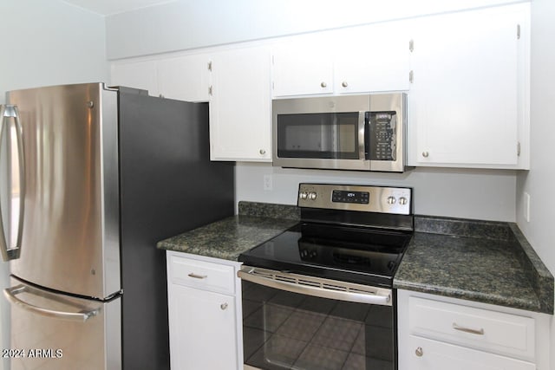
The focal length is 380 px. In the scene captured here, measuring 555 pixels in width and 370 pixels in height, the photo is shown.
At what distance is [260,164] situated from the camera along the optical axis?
2.54m

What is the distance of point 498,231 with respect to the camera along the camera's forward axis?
192 cm

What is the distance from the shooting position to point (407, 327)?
148 cm

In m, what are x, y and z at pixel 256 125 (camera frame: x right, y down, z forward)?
(-0.12, -0.34, 2.18)

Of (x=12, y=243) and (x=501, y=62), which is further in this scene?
(x=12, y=243)

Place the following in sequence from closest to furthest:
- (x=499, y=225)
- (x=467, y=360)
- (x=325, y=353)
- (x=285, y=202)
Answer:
(x=467, y=360) < (x=325, y=353) < (x=499, y=225) < (x=285, y=202)

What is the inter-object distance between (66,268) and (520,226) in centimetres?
218

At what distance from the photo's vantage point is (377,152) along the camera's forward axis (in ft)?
6.04

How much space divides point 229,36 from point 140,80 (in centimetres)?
72

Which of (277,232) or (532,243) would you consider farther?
(277,232)

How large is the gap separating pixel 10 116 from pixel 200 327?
1.43m

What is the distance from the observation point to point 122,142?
5.83ft

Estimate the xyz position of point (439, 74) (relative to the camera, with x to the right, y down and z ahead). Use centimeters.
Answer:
(74, -51, 174)

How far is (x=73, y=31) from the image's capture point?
2428 mm

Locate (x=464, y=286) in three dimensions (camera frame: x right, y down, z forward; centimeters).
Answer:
(69, 37, 139)

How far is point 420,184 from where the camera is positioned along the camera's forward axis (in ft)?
6.90

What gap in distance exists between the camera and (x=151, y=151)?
1.95 metres

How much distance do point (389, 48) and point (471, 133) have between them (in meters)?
0.55

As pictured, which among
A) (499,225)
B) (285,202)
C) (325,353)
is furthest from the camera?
(285,202)

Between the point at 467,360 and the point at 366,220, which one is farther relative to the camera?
the point at 366,220

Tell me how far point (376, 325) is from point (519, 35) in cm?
134

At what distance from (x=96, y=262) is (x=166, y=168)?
592mm

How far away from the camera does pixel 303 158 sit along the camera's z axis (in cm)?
204
